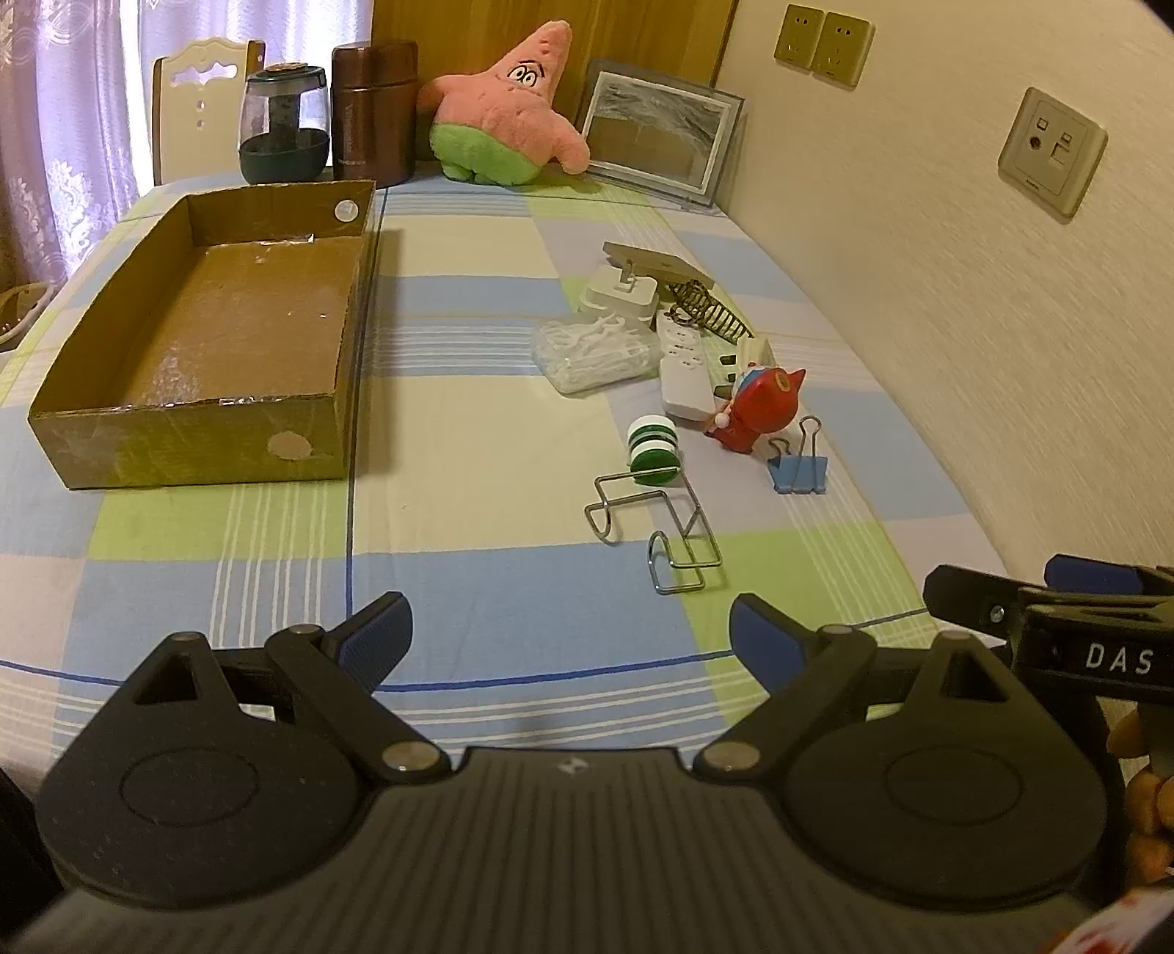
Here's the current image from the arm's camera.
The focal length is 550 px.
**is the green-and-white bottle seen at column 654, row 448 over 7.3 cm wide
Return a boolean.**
False

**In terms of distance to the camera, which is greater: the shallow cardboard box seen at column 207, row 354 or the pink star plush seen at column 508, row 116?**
pink star plush

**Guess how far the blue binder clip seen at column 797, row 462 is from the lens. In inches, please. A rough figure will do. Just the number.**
14

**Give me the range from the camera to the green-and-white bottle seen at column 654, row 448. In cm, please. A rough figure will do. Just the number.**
32

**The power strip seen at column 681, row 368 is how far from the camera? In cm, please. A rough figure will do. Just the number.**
39

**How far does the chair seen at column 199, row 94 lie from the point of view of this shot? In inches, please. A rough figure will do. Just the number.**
34

